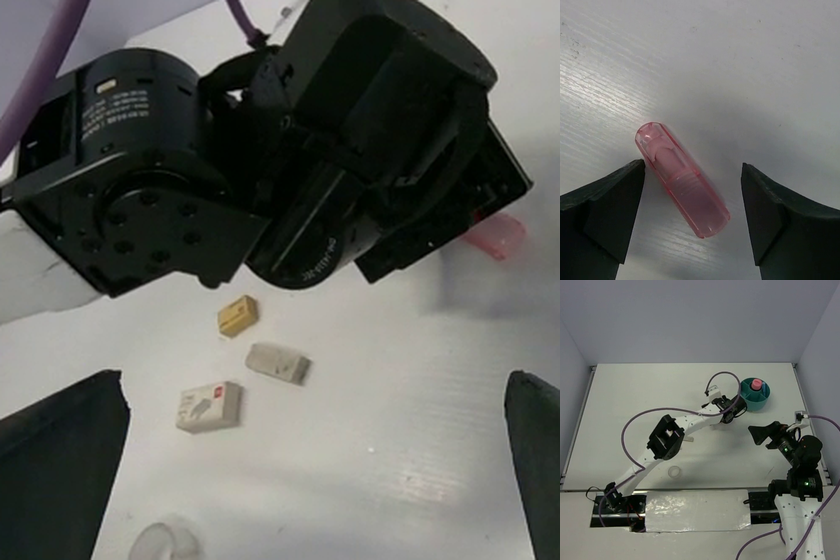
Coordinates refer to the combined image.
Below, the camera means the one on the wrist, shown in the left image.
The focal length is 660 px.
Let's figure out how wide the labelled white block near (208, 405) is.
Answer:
3.3 centimeters
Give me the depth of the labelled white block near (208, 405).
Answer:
50.3 centimeters
